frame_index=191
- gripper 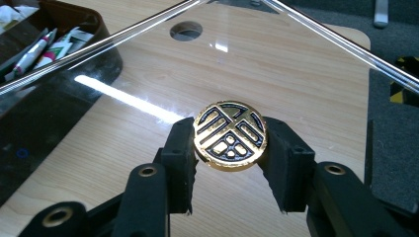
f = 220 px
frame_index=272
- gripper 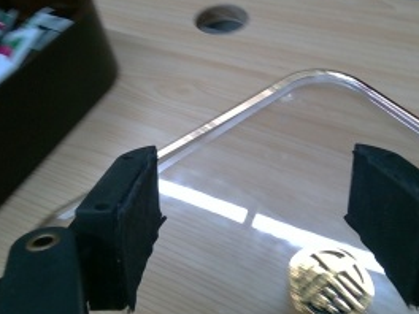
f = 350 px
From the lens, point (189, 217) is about 19.8 cm away.
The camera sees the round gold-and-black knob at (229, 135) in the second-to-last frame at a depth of 9.2 cm.
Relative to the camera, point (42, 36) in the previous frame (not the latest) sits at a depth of 25.0 cm.
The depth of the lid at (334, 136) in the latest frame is 22.1 cm.
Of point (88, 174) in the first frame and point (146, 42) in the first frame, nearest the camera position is point (88, 174) in the first frame.
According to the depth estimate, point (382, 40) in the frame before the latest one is 121.8 cm from the camera.
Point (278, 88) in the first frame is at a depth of 25.5 cm.
